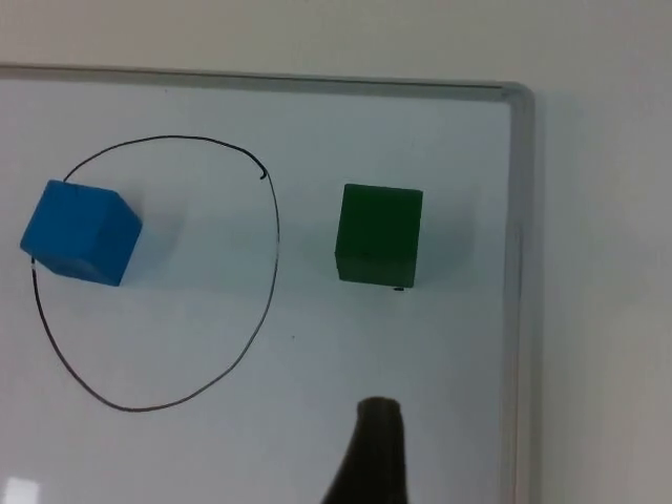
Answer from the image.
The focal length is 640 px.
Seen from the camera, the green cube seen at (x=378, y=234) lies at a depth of 38.4 cm.
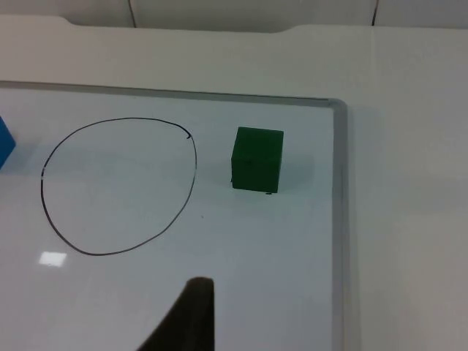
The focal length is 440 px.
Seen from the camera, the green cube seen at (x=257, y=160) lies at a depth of 44.5 cm.
